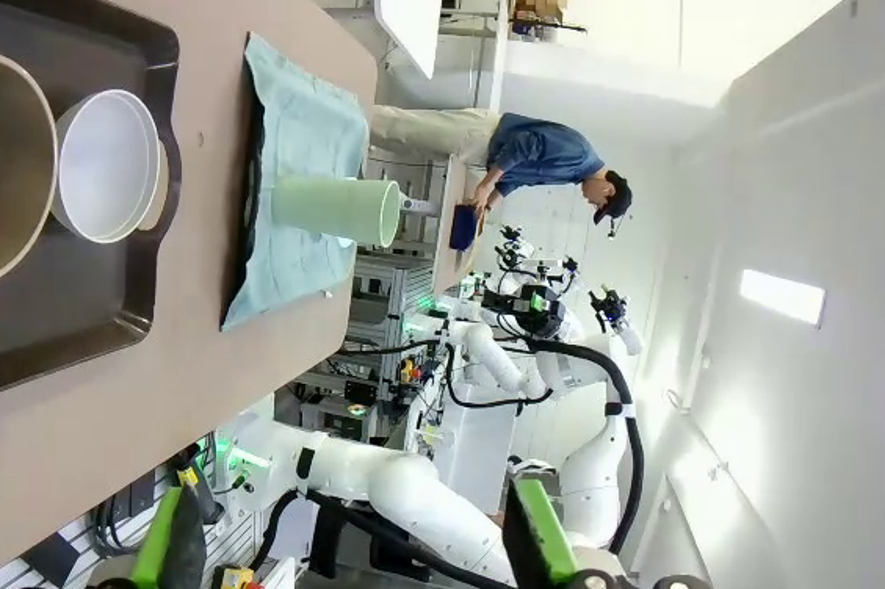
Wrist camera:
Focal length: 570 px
Horizontal move in the image needed to bring the pale green tumbler at (353, 209) to the white bowl at (110, 146): left.
In terms of distance from the viewer, the pale green tumbler at (353, 209) is, compared with the white bowl at (110, 146), farther.
